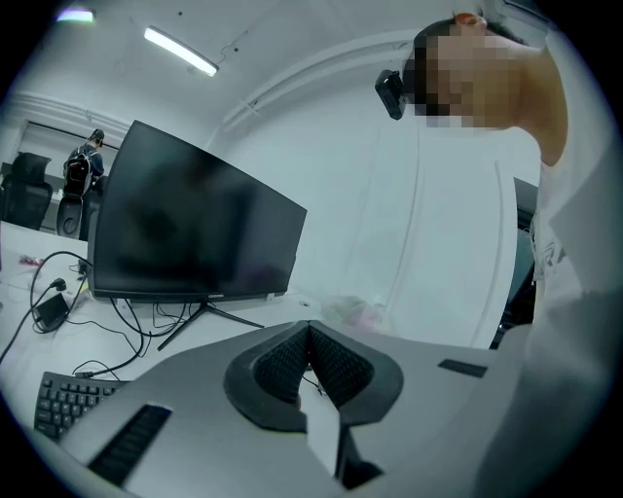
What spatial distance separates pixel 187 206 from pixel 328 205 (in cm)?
86.7

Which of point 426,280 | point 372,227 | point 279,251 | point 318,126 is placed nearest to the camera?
point 279,251

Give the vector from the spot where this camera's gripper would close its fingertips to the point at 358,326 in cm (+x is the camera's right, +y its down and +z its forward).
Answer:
(17.3, 22.8, 37.6)

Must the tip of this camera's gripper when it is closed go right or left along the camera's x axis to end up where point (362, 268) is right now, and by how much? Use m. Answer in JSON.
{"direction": "right", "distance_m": 0.300}

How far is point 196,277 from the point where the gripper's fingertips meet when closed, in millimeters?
358

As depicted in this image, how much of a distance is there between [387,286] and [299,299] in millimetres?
507

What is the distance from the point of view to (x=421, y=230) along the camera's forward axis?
2.156ft

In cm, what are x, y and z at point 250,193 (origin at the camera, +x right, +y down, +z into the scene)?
(-16.7, -16.3, 39.0)

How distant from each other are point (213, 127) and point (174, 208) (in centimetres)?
315.6

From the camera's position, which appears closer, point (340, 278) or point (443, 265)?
point (443, 265)

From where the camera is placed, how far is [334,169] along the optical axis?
3.345 feet

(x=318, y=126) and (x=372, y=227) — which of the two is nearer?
(x=372, y=227)

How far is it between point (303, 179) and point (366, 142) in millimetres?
580

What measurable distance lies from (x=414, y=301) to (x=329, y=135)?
1397 mm

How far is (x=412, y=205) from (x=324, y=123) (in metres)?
1.164

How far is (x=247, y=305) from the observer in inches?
22.83

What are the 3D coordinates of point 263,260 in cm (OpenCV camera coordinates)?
(-15.4, 3.6, 48.3)

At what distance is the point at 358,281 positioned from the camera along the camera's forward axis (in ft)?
2.673

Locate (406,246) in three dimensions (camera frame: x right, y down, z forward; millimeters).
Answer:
(514, -16, 694)

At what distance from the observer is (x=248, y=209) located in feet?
1.306

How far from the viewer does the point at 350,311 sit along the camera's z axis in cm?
55.0

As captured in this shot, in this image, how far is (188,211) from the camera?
0.891 ft

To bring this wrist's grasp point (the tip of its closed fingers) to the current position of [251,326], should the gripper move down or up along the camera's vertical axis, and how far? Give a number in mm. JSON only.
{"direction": "down", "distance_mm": 212}

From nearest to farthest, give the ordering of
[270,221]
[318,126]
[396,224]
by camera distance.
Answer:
[270,221] → [396,224] → [318,126]

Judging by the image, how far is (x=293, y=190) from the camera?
1.226m

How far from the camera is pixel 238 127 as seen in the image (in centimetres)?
223.3

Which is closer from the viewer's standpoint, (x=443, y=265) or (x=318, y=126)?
(x=443, y=265)
